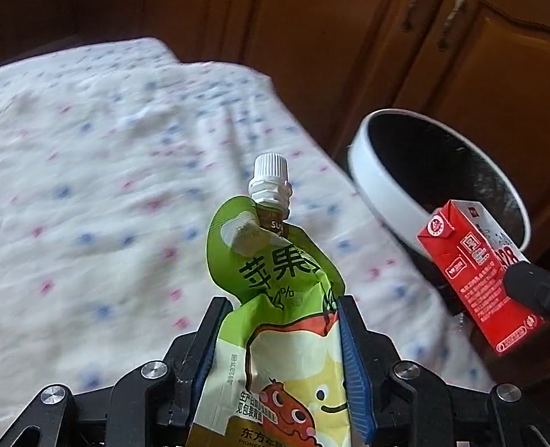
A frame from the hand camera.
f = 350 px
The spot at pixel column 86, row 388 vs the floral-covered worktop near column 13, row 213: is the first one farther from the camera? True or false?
false
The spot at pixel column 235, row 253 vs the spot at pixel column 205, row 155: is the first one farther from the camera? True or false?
false
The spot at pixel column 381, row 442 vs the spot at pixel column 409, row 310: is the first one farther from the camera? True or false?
false
